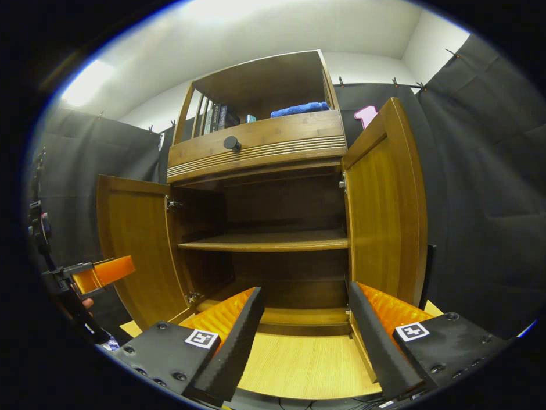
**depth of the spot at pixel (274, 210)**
That's 90.2 cm.

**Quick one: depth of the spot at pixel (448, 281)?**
I'd say 62.5 cm.

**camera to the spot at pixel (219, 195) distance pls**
92.5 cm from the camera.

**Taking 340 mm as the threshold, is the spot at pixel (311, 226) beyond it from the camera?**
yes

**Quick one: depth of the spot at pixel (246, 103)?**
It's about 91.0 cm away.

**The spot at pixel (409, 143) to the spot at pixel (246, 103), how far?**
It's about 101.3 cm.

